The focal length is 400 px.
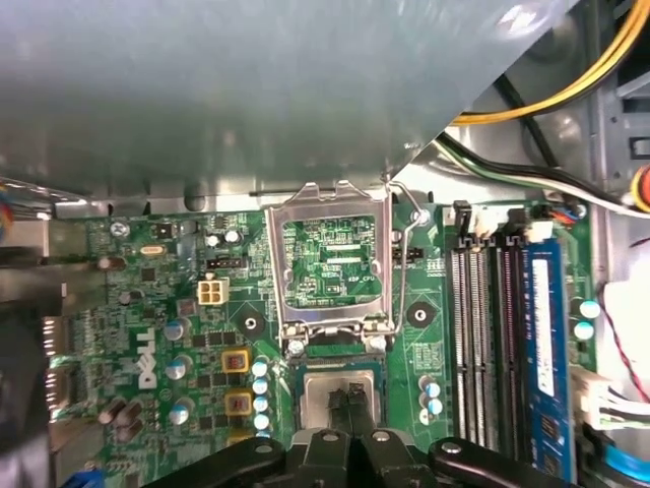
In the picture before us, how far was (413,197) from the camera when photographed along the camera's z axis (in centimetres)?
19.1

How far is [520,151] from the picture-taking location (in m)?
0.194

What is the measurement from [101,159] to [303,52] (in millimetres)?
82

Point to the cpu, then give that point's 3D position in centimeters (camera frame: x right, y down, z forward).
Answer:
[323, 393], at (-0.1, 6.1, 16.8)

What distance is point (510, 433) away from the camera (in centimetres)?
17.7

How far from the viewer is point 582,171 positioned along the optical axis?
195 millimetres

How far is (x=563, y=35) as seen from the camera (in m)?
0.196

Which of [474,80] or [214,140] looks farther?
[214,140]

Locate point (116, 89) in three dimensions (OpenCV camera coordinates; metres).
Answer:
(-0.036, -0.027, 0.069)

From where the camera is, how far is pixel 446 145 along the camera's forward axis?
17.1cm

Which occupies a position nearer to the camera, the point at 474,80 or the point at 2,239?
the point at 474,80

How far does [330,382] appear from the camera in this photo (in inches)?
6.64

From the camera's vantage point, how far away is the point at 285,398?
17.8cm

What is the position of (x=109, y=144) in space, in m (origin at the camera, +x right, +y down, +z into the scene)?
(-0.054, -0.026, 0.100)

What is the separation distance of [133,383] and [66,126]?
13.0 centimetres

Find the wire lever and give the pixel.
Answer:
(403, 254)

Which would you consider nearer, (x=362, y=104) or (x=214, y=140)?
(x=362, y=104)

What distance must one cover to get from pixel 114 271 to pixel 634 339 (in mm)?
251

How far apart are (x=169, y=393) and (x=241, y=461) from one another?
0.098m
